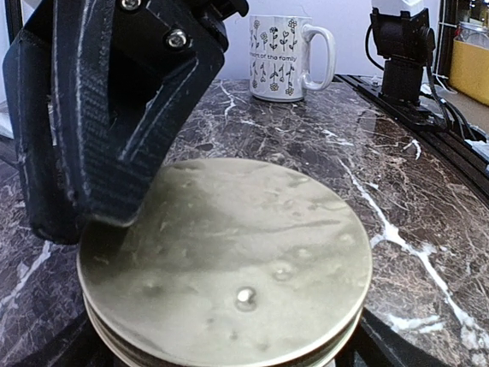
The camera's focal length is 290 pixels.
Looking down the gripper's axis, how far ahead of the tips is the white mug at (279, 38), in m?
0.318 m forward.
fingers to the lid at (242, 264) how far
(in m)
0.037 m, roughly.
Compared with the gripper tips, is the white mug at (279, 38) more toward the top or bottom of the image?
The white mug at (279, 38) is closer to the top edge than the gripper tips.
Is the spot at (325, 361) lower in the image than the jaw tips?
Yes.
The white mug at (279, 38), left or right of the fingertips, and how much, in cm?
Should be 7.6 cm right.
